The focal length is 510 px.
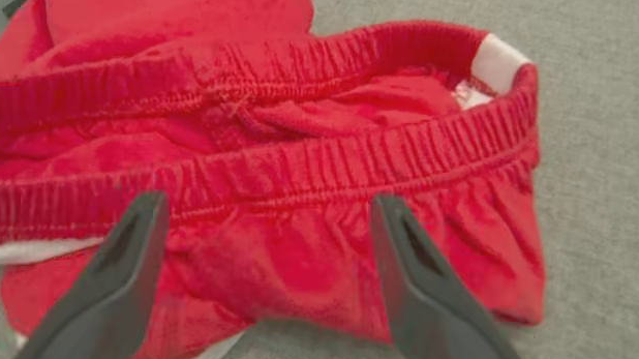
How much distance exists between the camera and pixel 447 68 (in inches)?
6.74

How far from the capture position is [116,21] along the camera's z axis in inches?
6.30

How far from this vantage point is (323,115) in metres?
0.14

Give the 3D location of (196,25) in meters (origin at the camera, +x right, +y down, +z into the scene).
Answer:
(-0.039, -0.049, 0.157)

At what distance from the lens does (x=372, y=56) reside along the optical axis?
165 millimetres

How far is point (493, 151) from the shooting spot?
143 millimetres

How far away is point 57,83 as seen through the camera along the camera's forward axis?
137 millimetres

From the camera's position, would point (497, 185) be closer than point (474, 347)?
No

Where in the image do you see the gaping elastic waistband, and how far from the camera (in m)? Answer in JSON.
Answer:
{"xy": [211, 177], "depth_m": 0.127}

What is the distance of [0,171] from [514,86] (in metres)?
0.15

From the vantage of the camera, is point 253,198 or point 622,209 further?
point 622,209

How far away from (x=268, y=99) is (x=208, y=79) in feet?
0.06

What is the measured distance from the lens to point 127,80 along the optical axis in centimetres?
14.2

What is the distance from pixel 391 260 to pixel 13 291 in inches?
4.00

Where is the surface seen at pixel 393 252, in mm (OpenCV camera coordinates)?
(13, 13, 91)

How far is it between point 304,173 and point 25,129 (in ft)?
0.28

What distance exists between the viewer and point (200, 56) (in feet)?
0.46

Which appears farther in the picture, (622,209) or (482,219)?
(622,209)
